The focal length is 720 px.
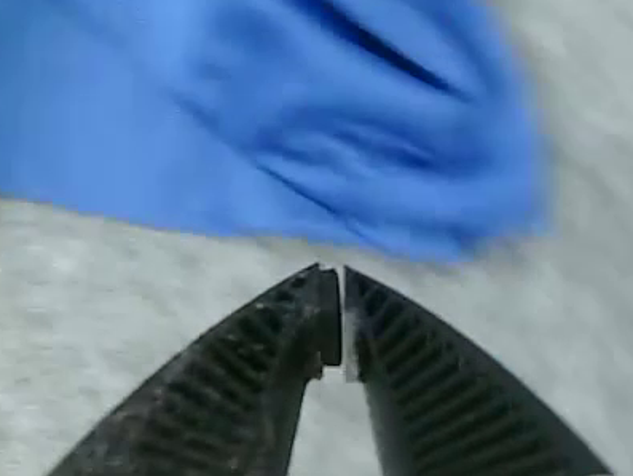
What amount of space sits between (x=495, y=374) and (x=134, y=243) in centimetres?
19.2

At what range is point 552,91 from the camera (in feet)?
0.846

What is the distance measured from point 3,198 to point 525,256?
191 mm

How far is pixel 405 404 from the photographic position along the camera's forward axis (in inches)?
3.99

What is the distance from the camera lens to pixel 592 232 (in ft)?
0.873

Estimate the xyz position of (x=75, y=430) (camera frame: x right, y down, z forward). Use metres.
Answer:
(-0.088, 0.070, 0.284)

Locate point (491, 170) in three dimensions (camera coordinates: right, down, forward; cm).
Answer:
(6.3, -2.4, 25.7)

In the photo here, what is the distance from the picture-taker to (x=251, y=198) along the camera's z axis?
26.6cm

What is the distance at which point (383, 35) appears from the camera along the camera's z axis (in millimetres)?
248

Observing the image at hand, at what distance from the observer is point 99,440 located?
9.5 centimetres

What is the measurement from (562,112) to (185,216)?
143 millimetres

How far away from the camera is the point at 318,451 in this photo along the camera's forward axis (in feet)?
0.927

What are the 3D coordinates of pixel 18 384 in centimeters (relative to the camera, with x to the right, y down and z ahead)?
(-10.8, 5.2, 28.1)

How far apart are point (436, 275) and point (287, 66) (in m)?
0.094

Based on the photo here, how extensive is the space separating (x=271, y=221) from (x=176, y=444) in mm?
175

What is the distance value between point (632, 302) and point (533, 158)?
68 mm

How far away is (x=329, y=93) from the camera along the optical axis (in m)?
0.252

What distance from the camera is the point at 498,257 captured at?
26.9cm
